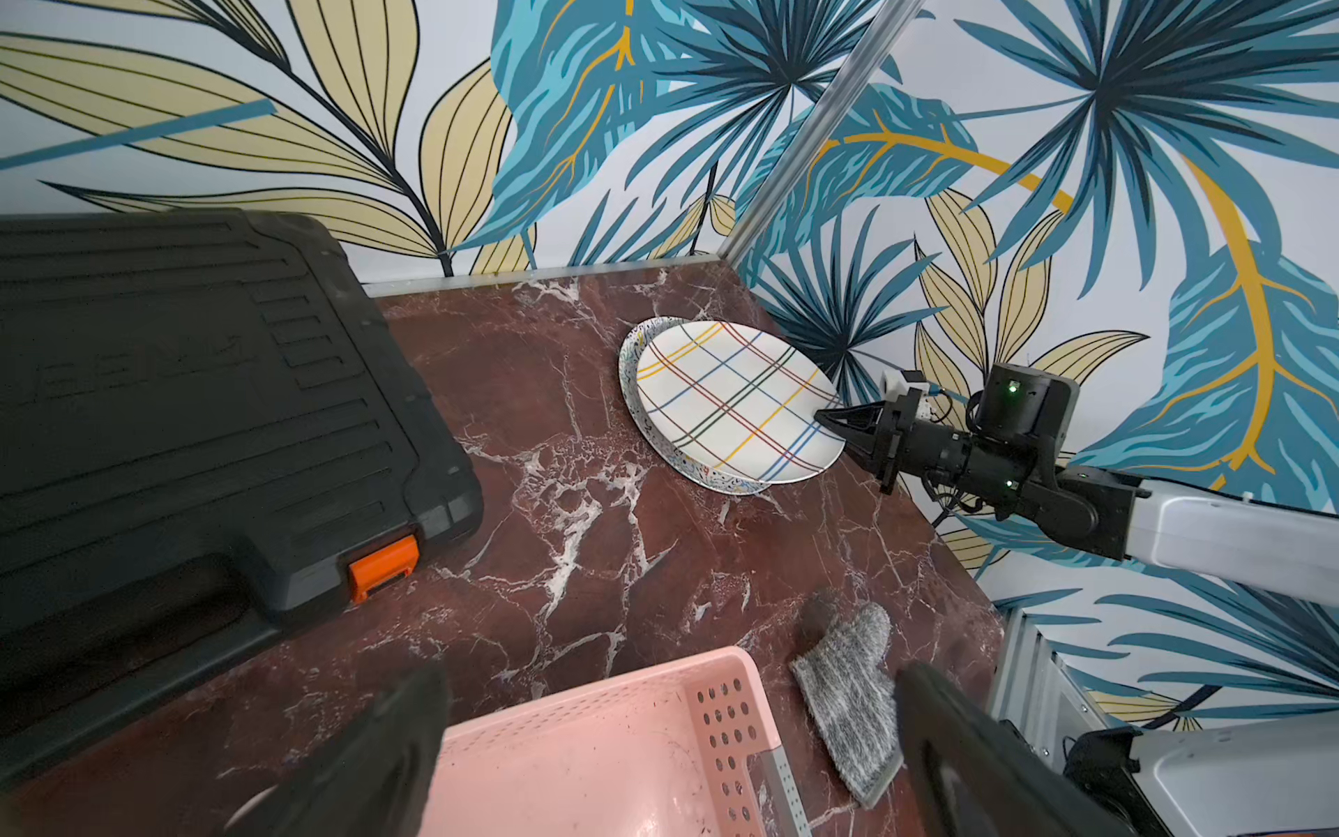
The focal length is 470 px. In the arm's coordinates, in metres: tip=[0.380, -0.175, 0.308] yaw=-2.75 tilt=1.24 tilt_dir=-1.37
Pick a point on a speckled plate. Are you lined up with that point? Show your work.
Speckled plate: at (708, 478)
Where the gripper would land if lowered vertically: (432, 799)
Offset right in the image ≈ 0.206 m
Offset up in the image ≈ 0.276 m
Image right, in the arm's axes = (cos(yaw), sin(yaw)) = (cos(-2.75), sin(-2.75)) = (-0.924, -0.382)
Image up, in the arm's axes = (-sin(yaw), cos(yaw)) = (0.382, -0.924)
Move = offset right · image right + offset up · image up = 0.206 · (-0.924, -0.382) + 0.276 · (0.382, -0.924) = (-0.085, -0.334) m
New position = tip + move = (0.380, -0.175) + (-0.085, -0.334) = (0.295, -0.509) m
Length of the move = √((-0.085)² + (-0.334)²) = 0.345 m
Lined up (within 0.02 m)? 0.345 ≥ 0.02, so no
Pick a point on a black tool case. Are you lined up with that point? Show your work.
Black tool case: at (234, 469)
Where the gripper would land if lowered vertically: (432, 799)
Offset right in the image ≈ -0.155 m
Offset up in the image ≈ 0.125 m
Image right, in the arm's axes = (cos(yaw), sin(yaw)) = (cos(-2.75), sin(-2.75)) = (-0.924, -0.382)
Image up, in the arm's axes = (-sin(yaw), cos(yaw)) = (0.382, -0.924)
Move = offset right · image right + offset up · image up = -0.155 · (-0.924, -0.382) + 0.125 · (0.382, -0.924) = (0.191, -0.056) m
New position = tip + move = (0.380, -0.175) + (0.191, -0.056) = (0.571, -0.231) m
Length of the move = √(0.191² + (-0.056)²) = 0.199 m
Lined up (within 0.02 m)? 0.199 ≥ 0.02, so no
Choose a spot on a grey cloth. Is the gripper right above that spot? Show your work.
Grey cloth: at (844, 684)
Where the gripper would land if lowered vertically: (432, 799)
Offset right in the image ≈ 0.332 m
Offset up in the image ≈ 0.089 m
Image right, in the arm's axes = (cos(yaw), sin(yaw)) = (cos(-2.75), sin(-2.75)) = (-0.924, -0.382)
Image up, in the arm's axes = (-sin(yaw), cos(yaw)) = (0.382, -0.924)
Move = offset right · image right + offset up · image up = 0.332 · (-0.924, -0.382) + 0.089 · (0.382, -0.924) = (-0.273, -0.209) m
New position = tip + move = (0.380, -0.175) + (-0.273, -0.209) = (0.107, -0.384) m
Length of the move = √((-0.273)² + (-0.209)²) = 0.344 m
Lined up (within 0.02 m)? 0.344 ≥ 0.02, so no
